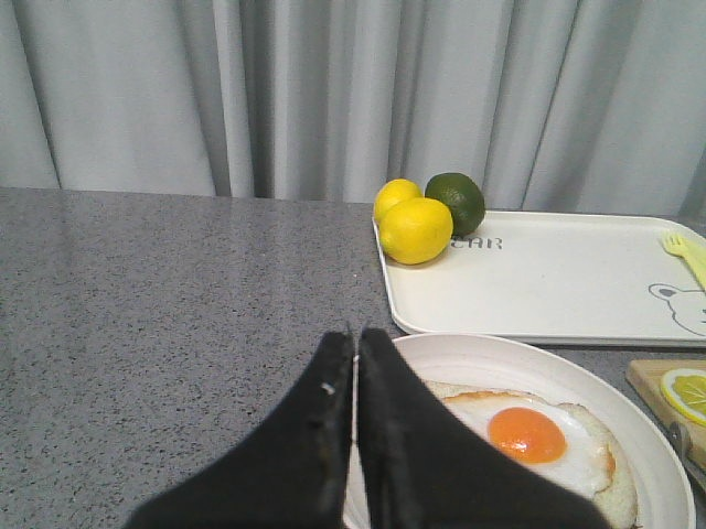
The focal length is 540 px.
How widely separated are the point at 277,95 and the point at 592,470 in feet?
1.77

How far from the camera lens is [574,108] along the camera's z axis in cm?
67.8

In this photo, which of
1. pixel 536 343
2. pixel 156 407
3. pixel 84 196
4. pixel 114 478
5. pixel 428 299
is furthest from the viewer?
pixel 84 196

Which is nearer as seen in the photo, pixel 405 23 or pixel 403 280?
pixel 403 280

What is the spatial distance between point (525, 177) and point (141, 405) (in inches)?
21.46

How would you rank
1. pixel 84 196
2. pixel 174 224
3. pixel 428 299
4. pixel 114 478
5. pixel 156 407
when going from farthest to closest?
pixel 84 196 > pixel 174 224 > pixel 428 299 > pixel 156 407 > pixel 114 478

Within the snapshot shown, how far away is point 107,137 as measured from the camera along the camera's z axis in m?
0.68

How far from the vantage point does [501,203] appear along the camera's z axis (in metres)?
0.73

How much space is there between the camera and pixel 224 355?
0.40 metres

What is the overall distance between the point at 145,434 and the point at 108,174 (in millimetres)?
463

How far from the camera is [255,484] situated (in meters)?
0.06

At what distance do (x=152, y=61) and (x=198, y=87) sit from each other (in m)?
0.06

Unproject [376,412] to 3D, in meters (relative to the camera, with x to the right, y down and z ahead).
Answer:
(0.004, 0.028, 0.087)

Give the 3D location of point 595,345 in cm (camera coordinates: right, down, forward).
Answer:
(19.3, 8.5, 43.6)

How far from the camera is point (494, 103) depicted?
668 millimetres

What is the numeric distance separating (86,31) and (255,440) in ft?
2.25

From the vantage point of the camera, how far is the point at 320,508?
0.06 m

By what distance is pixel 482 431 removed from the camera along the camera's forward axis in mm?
312

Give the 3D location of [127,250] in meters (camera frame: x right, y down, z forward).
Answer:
(-0.229, 0.011, 0.551)

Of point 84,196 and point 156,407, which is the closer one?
point 156,407

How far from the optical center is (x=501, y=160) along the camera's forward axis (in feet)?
2.32

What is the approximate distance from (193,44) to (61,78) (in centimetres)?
16.7
